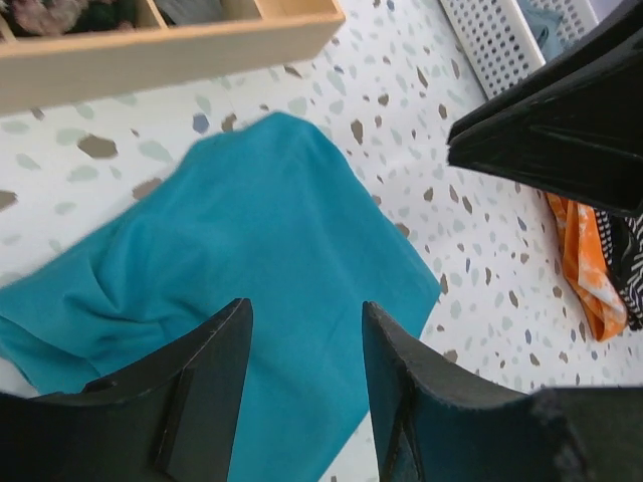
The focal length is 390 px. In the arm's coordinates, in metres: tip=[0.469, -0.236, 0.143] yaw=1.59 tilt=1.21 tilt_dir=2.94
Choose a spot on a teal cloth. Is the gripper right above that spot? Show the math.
Teal cloth: pixel (264, 218)
Going straight down, the gripper lands at: (213, 333)
Error right in the picture ≈ 0.017 m
Error up in the picture ≈ 0.072 m
Picture right, in the arm's axes = (cos(yaw), sin(yaw)) = (cos(1.59), sin(1.59)) = (-0.019, 1.000)
Picture up, in the arm's axes = (-sin(yaw), cos(yaw)) = (-1.000, -0.019)
Move = error right × picture right + error up × picture up = 0.017 × (-0.019, 1.000) + 0.072 × (-1.000, -0.019) = (-0.072, 0.016) m
Target = tip + move = (0.469, -0.236) + (-0.072, 0.016) = (0.397, -0.220) m
Length of the move = √((-0.072)² + 0.016²) = 0.074 m
Lined up (within 0.02 m)? 0.074 ≥ 0.02, so no
